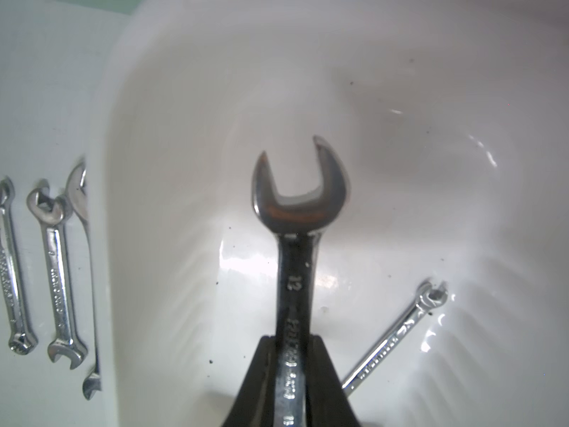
Question: Say whether the point at (403, 170) is located less than 0.2 m from the camera that shot this.
A. Yes
B. No
Answer: A.

Question: Estimate how far from the lens the point at (52, 123) is.
A. 0.190 m
B. 0.116 m
Answer: B.

Question: The point at (4, 249) and the point at (52, 123): distance?
A. 0.083 m
B. 0.041 m
Answer: A.

Question: Estimate the distance between the camera and the point at (40, 85).
A. 0.218 m
B. 0.111 m
Answer: B.

Question: What's the camera's distance to the point at (86, 96)?
A. 0.060 m
B. 0.379 m
C. 0.205 m
D. 0.111 m
Answer: D.

Question: Camera distance of the point at (4, 249)?
A. 0.243 m
B. 0.419 m
C. 0.140 m
D. 0.724 m
Answer: C.

Question: Let me check the distance from the point at (403, 170) to the point at (86, 96).
A. 0.265 m
B. 0.458 m
C. 0.088 m
D. 0.153 m
Answer: D.

Question: What's the z-distance of the point at (48, 179) from the camera?
A. 0.125 m
B. 0.077 m
C. 0.048 m
Answer: A.

